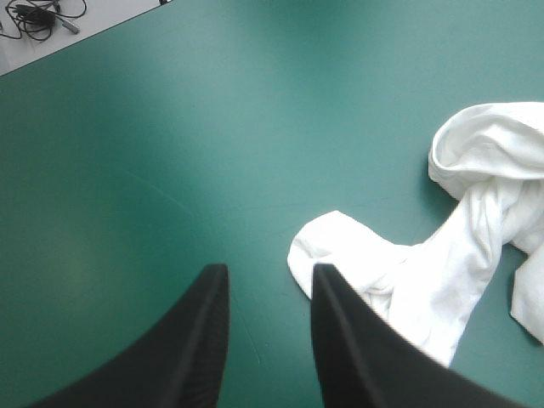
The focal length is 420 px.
For pixel [520, 380] versus pixel [435, 85], closer to the camera is pixel [520, 380].
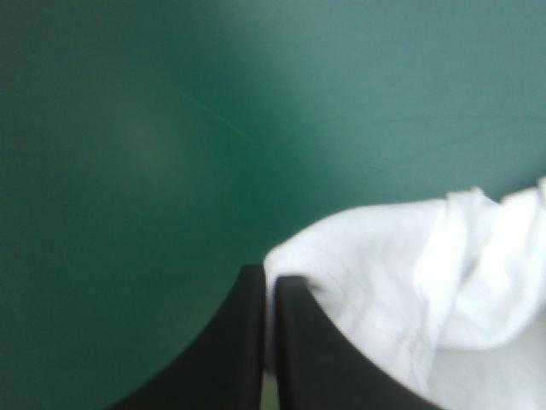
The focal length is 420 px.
For pixel [131, 58] versus pixel [531, 96], closer to the camera is pixel [531, 96].
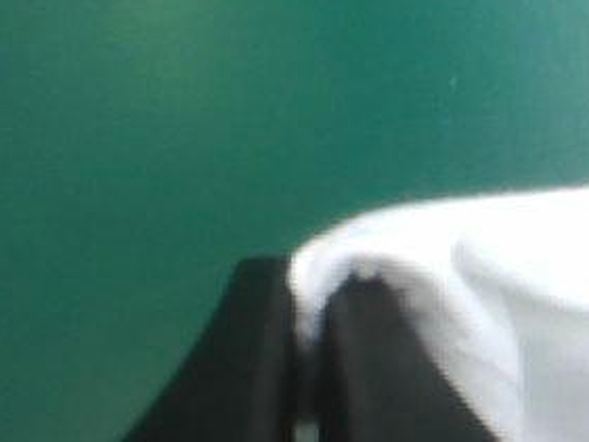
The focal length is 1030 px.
For pixel [374, 279] versus pixel [460, 183], closer to the camera is pixel [374, 279].
